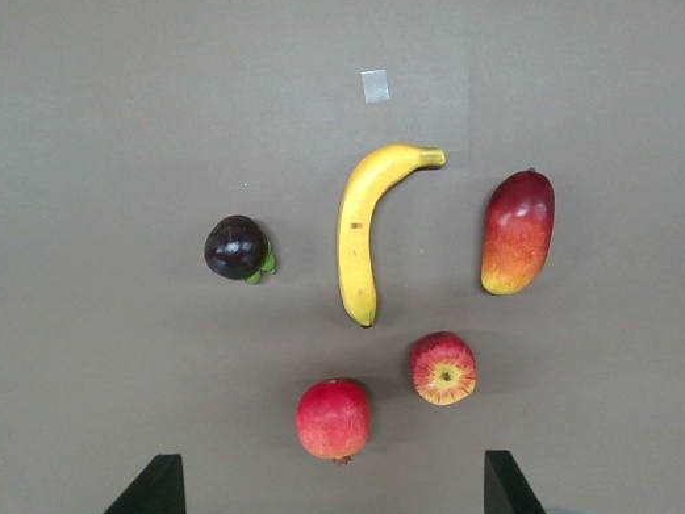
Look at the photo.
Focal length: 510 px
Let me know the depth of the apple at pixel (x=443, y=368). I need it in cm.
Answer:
47.6 centimetres.
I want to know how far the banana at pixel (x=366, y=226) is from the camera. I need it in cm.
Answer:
49.0 centimetres.
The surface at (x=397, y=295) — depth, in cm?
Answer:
53.0 centimetres.
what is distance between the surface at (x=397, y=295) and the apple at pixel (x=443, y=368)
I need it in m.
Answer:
0.094 metres.
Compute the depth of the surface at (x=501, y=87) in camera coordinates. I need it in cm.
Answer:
49.2 centimetres.
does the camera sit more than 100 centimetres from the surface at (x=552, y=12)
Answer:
No.
